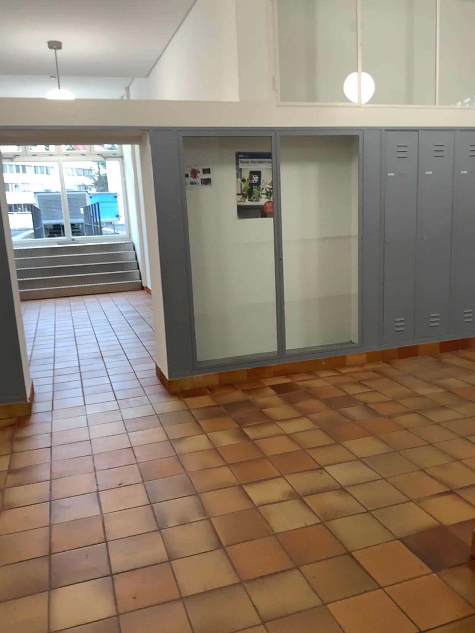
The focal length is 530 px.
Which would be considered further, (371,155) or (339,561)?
(371,155)

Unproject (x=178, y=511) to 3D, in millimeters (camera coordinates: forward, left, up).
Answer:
(2682, 298, -1032)

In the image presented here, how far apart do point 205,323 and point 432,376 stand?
6.82ft

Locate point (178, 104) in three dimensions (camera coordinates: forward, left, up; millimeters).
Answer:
(4254, 472, 1665)

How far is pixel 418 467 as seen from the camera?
3.01m

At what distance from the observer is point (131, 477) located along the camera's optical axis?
10.0 ft

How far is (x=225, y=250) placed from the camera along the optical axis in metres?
4.91

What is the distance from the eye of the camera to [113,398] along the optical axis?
439cm

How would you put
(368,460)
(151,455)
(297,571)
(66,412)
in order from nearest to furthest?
1. (297,571)
2. (368,460)
3. (151,455)
4. (66,412)

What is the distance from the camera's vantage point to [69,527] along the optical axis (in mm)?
2592

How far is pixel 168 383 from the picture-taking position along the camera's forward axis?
15.1 ft

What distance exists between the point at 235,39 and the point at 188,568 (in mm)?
3864

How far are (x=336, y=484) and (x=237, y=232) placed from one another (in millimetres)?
2700

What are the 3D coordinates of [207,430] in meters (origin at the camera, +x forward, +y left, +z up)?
(3.69, 0.20, -0.85)

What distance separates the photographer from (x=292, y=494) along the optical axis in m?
2.80

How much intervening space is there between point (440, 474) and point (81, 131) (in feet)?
11.3

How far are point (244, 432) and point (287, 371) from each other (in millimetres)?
1312

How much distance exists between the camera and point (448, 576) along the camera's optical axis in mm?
2133

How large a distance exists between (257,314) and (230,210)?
39.4 inches

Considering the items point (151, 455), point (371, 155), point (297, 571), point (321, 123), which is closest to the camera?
point (297, 571)

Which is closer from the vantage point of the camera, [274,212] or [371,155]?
[274,212]

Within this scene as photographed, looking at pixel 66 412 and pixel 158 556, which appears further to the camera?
pixel 66 412

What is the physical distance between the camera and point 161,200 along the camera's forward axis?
4.27 metres
